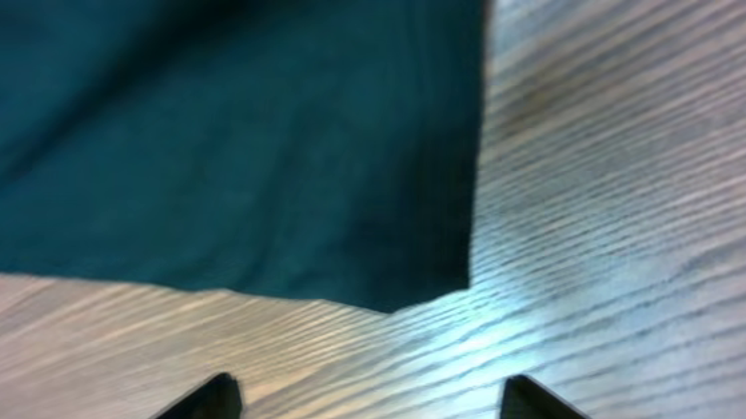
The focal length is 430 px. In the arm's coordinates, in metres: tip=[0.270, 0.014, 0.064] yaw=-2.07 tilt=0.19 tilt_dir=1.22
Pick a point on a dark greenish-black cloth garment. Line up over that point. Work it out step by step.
Dark greenish-black cloth garment: at (206, 144)
Where the gripper would land: (409, 244)
Error right in the image ≈ -0.077 m
Error up in the image ≈ 0.034 m
Image right, in the arm's axes = (cos(yaw), sin(yaw)) = (cos(-2.07), sin(-2.07)) = (-0.479, -0.878)
Image up, in the arm's axes = (-sin(yaw), cos(yaw)) = (0.878, -0.479)
Move = error right × image right + error up × image up = -0.077 × (-0.479, -0.878) + 0.034 × (0.878, -0.479) = (0.067, 0.051) m
Goal = tip + move = (0.270, 0.014) + (0.067, 0.051) = (0.337, 0.065) m
Distance to move = √(0.067² + 0.051²) = 0.084 m
Lined up before moving (within 0.02 m)? 0.084 ≥ 0.02, so no
